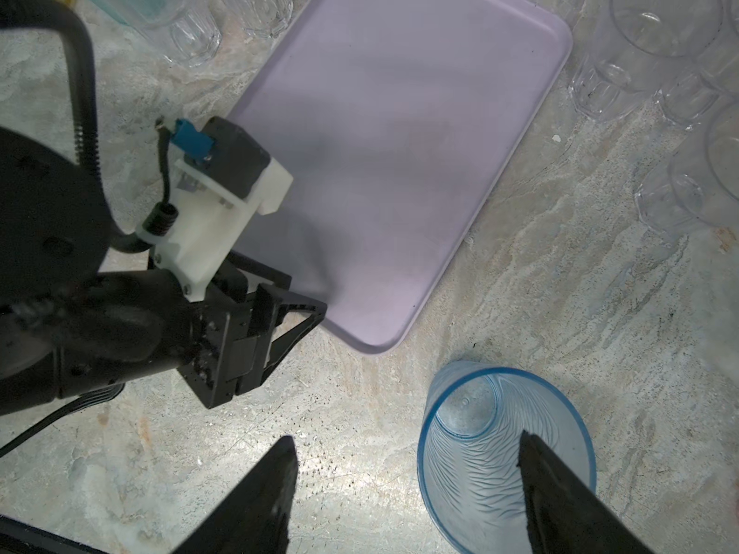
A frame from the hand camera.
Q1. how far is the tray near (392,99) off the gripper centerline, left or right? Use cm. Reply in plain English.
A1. Compared with the fingertips, the tray sits off to the side by 0.9cm to the left.

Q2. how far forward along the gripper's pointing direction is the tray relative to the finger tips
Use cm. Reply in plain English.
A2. The gripper's remaining advance to be level with the tray is 31.4cm.

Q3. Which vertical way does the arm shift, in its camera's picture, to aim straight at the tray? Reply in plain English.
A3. In the camera picture, the jaws need to travel toward the tray by going up.

